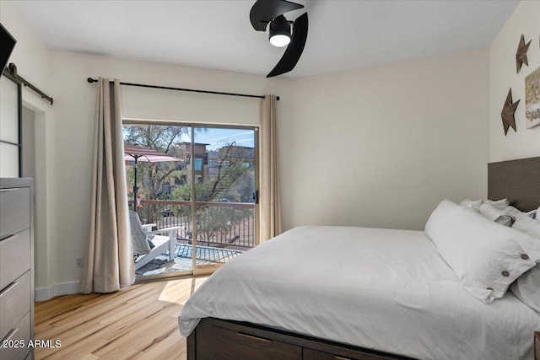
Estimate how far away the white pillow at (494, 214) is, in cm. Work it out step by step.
Edges: (480, 205), (512, 224)
Physical span ≈ 24.4 cm
Apparent span = √((512 - 480)² + (224 - 205)²) = 37 px
Focal length ≈ 260 px
Distance = focal length · physical span / apparent span = 260 · 24.4 / 37 = 171.5 cm
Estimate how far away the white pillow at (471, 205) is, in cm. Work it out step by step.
Edges: (459, 202), (479, 209)
Physical span ≈ 17.1 cm
Apparent span = √((479 - 459)² + (209 - 202)²) = 21 px
Distance = focal length · physical span / apparent span = 260 · 17.1 / 21 = 211.7 cm
